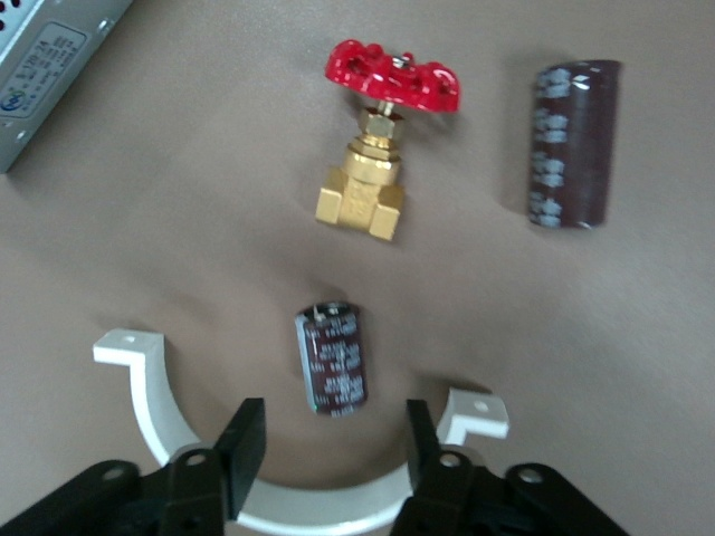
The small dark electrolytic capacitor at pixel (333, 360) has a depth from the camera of 7.7 inches.
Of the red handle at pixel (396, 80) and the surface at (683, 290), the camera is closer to the red handle at pixel (396, 80).
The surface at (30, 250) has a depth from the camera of 8.7 inches.
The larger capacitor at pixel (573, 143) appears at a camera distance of 6.5 inches.
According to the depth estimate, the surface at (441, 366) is 8.6 inches from the camera.
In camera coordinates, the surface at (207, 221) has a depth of 8.2 inches.
